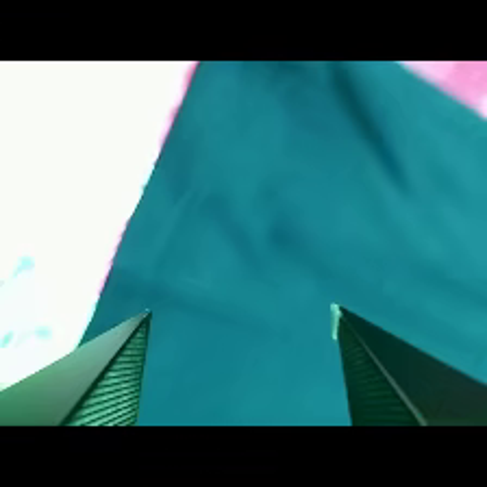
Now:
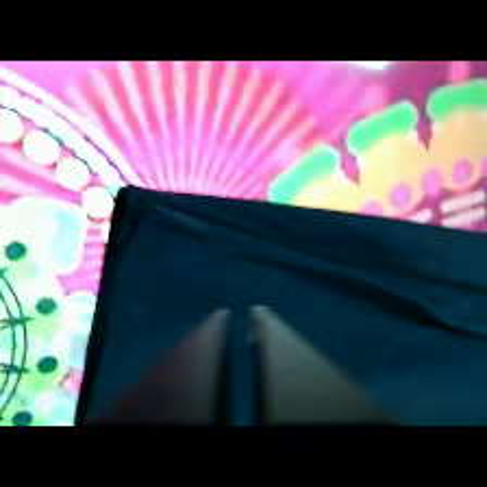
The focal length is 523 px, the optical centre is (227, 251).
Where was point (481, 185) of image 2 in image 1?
out of view
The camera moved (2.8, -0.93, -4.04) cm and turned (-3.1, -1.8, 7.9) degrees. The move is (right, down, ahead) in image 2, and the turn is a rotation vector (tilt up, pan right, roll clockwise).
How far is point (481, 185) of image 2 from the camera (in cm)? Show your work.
Same point in image 1: out of view, so can't triangulate
Depth by eye ≈ 34.9 cm
